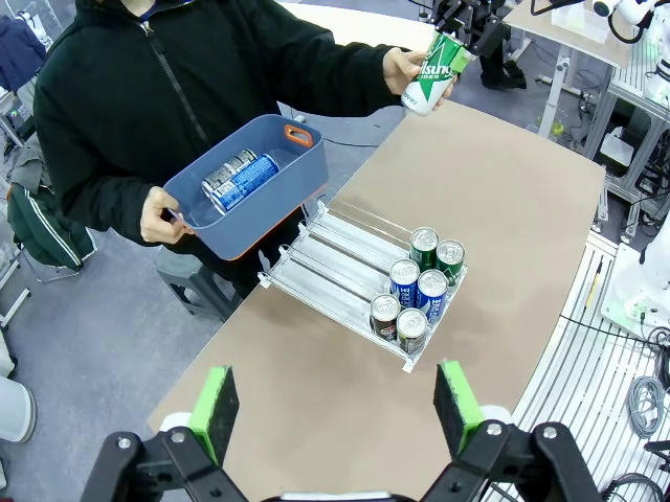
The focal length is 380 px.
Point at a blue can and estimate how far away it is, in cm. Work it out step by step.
Pixel: (247, 175)
Opposite edges: (214, 206), (273, 160)
Size in pixels = sqrt((273 - 214)**2 + (206 - 160)**2) = 75 px
Actual size ~ 13.6 cm
Depth = focal length * actual size / size in pixels = 380 * 13.6 / 75 = 68.9 cm
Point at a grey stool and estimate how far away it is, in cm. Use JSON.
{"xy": [182, 272], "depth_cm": 147.0}
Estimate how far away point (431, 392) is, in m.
0.659
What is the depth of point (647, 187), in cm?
156.1
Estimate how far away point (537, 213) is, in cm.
81.6
